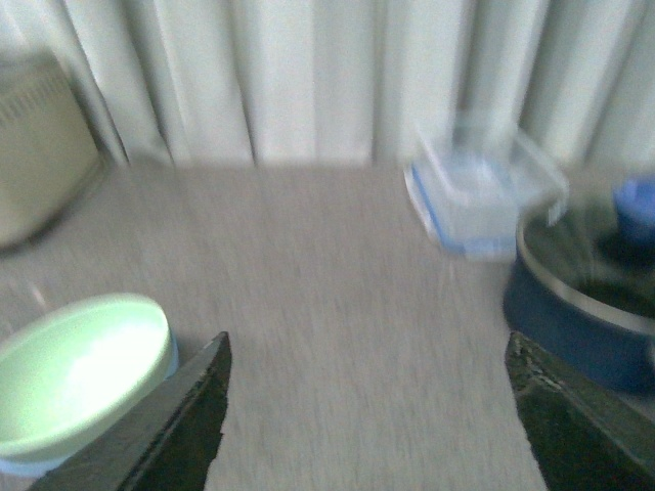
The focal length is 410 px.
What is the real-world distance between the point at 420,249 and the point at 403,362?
5.59 inches

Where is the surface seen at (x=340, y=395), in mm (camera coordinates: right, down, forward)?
(10, 114, 320)

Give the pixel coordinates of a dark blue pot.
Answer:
(583, 298)

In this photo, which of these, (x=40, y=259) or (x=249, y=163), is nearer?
(x=40, y=259)

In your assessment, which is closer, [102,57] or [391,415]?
[391,415]

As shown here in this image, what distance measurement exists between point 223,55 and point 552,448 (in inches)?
23.83

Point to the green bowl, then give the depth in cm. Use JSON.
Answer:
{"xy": [82, 367], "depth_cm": 33.3}

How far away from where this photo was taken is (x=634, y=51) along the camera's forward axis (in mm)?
573

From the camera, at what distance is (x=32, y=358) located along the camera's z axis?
1.038 ft

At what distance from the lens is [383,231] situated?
46.5cm

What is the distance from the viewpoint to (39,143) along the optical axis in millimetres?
541

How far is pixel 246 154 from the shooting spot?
0.570 m

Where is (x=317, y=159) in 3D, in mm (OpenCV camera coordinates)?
(-15, -132, 589)

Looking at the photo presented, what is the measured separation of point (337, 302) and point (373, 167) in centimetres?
23.5

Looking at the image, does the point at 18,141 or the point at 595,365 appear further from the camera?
the point at 18,141

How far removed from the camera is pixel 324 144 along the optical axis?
1.949ft

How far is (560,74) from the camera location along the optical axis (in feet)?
1.945

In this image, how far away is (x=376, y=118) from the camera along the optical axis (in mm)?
607

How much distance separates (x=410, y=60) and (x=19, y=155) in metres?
0.536
